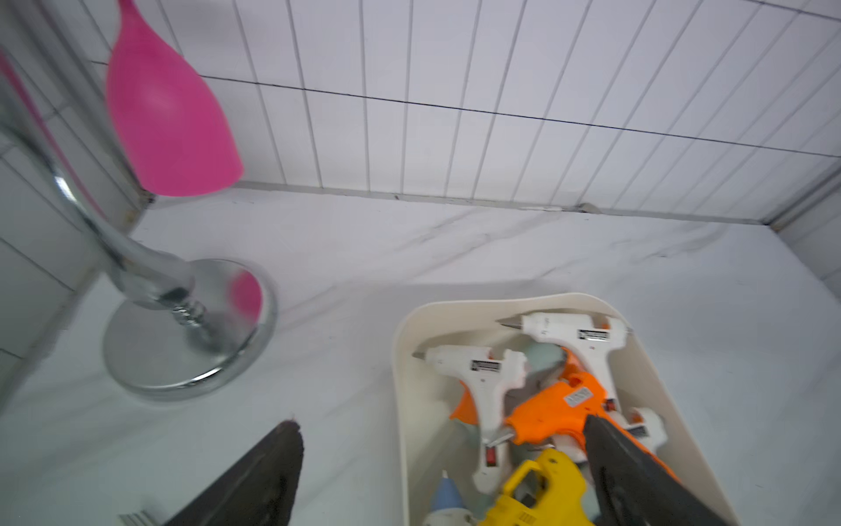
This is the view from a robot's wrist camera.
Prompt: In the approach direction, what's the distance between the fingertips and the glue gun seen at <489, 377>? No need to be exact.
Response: ~13cm

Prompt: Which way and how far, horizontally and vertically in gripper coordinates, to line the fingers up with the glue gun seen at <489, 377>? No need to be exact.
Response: Right 5cm, down 11cm

